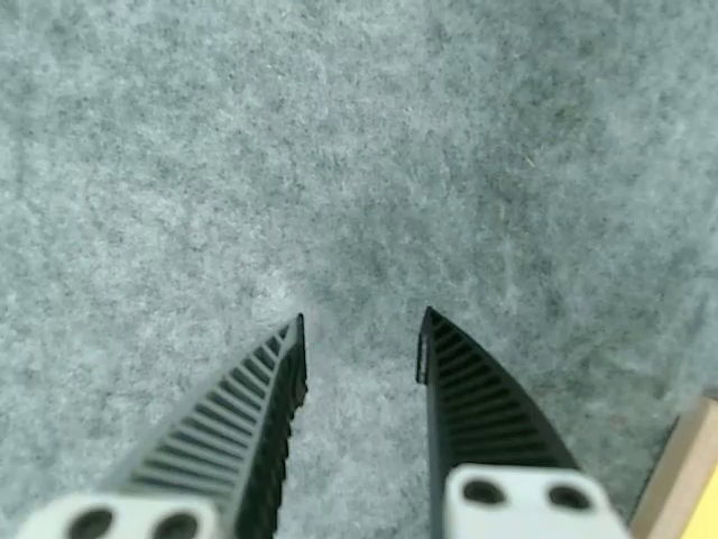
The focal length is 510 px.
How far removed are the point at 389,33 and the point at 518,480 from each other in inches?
4.45

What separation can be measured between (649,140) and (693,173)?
1.7 cm

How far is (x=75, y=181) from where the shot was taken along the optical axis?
13.4cm

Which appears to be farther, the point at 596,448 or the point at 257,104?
the point at 596,448

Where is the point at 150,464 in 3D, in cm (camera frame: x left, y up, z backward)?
(3.3, -3.1, -8.1)

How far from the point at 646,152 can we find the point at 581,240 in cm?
3.1

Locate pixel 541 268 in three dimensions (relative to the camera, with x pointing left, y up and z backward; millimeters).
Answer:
(-54, 1, -148)

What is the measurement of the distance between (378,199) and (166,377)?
0.079 metres

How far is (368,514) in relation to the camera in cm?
15.6

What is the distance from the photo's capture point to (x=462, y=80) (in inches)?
5.47

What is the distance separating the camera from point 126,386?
0.146m

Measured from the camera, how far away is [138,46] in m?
0.131

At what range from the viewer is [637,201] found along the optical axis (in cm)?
14.8

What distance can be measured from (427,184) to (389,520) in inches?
4.05

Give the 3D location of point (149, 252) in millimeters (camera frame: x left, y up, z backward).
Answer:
(57, 5, -139)

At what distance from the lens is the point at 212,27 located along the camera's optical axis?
13.1 centimetres

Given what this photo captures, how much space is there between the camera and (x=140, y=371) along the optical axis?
5.74 inches

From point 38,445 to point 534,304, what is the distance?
0.492 ft

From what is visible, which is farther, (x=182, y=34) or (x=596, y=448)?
(x=596, y=448)

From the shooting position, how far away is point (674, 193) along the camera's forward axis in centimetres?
14.8
